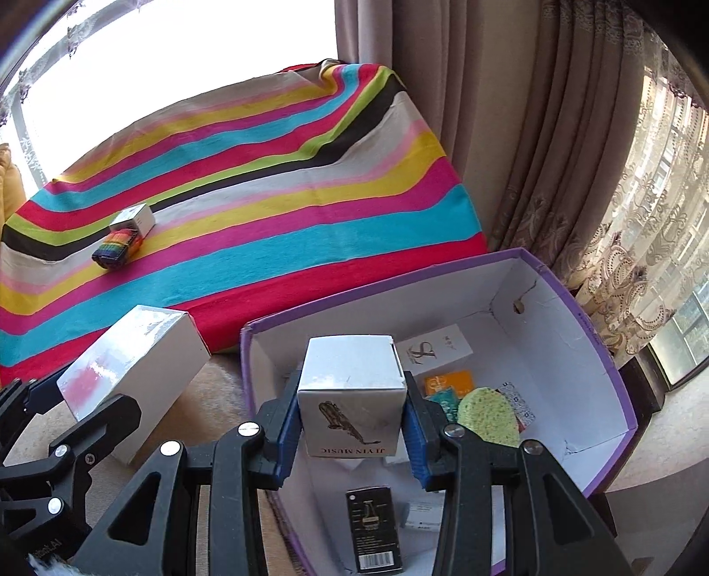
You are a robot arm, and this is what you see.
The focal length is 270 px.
Imagine arms parked at each side of the frame. Which arm, right or left, would need to stretch more to reach the green round sponge?
=> Left
Does a leftward nudge carry the green round sponge toward the centre or away from the centre of the image?
=> Toward the centre
